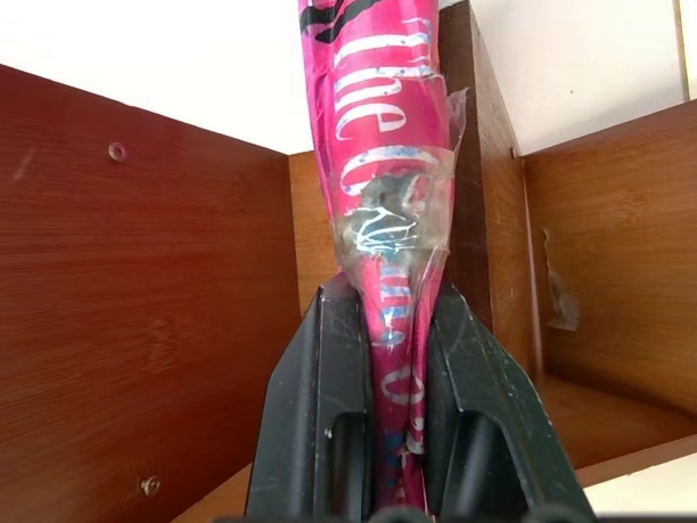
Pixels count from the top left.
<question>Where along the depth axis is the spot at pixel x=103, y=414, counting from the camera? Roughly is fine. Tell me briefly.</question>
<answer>Estimated at 0.17m.</answer>
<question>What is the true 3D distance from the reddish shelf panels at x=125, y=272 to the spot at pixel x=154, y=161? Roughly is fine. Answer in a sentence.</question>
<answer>They're about 0.05m apart.</answer>
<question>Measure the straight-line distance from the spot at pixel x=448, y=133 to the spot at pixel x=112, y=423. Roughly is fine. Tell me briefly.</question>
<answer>About 0.17m, straight-line.</answer>
